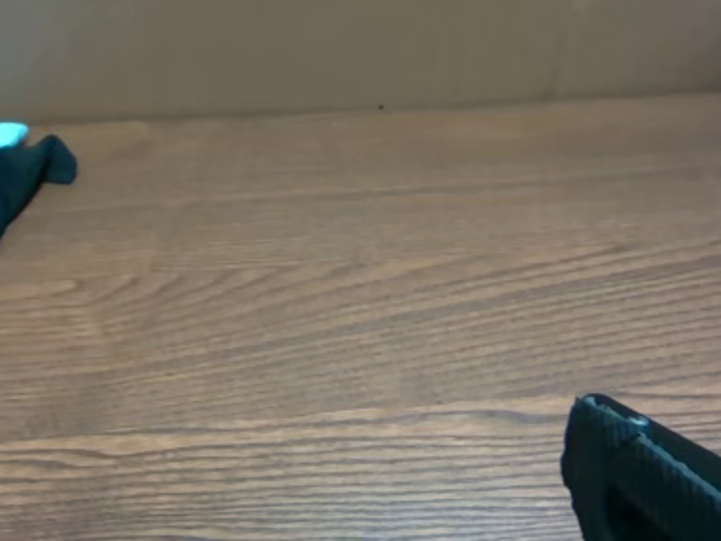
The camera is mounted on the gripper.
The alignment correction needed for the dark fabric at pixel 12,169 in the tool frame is 20.1 cm left and 12.1 cm down.
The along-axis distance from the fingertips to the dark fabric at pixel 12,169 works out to 37.0 cm.
